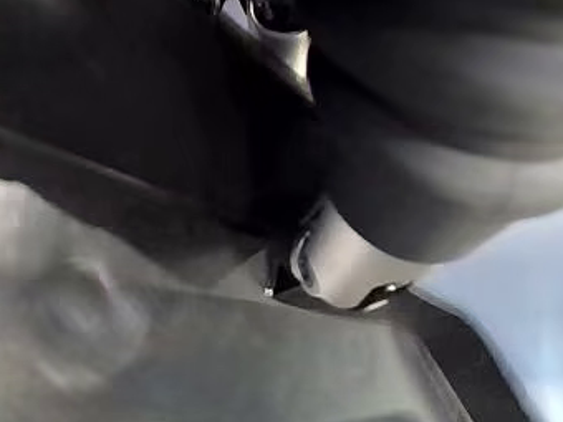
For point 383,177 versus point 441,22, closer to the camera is point 441,22.
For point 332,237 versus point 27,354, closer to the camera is point 27,354.
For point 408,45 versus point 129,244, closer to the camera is point 408,45.
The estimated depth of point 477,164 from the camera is 8 cm.
